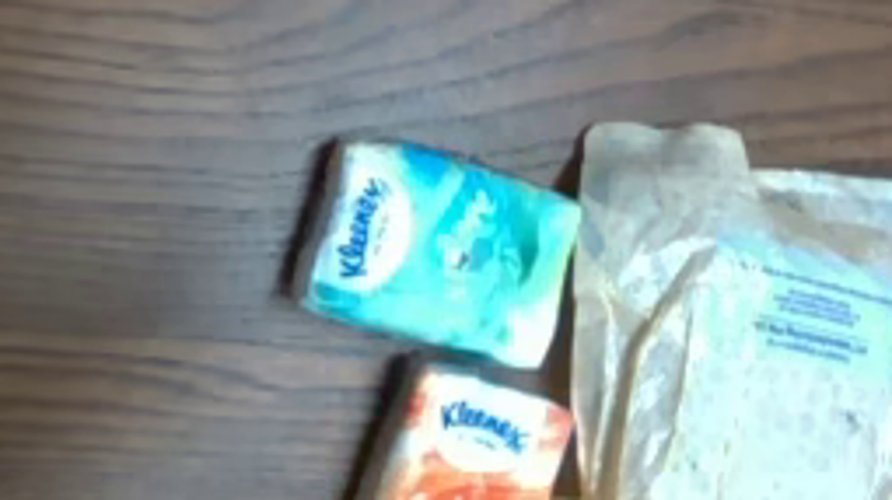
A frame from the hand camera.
distance from camera to the orange pack at (477, 438)? Use inches.
Answer:
Roughly 13.1 in from the viewpoint.
What would you say the width of the blue tissue pack at (439, 253) is? Use inches.
Answer:
It's about 2.1 in across.
Find the distance between the blue tissue pack at (439, 253) and the orange pack at (477, 438). Use inches.
Answer:
Roughly 2.2 in in a straight line.
What's the depth of the blue tissue pack at (439, 253) in this frame? Use inches.
Answer:
The blue tissue pack at (439, 253) sits about 12.9 in away.
